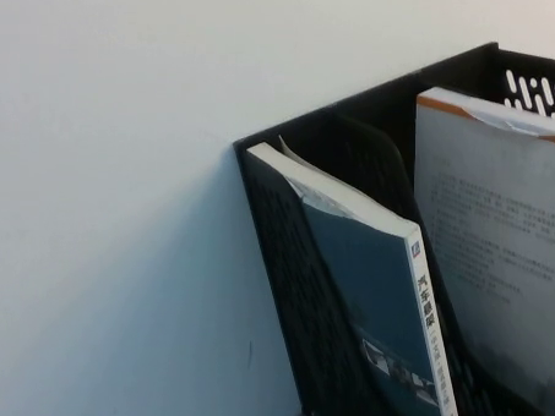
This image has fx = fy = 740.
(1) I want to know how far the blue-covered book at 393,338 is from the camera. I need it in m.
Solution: 0.463 metres
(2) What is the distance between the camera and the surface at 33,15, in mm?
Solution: 452 millimetres
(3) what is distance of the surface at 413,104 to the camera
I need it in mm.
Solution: 628 millimetres
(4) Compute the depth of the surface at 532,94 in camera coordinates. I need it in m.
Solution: 0.630 metres
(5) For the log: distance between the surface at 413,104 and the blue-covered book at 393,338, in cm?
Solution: 24.1 centimetres
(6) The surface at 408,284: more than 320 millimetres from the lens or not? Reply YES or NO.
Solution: YES
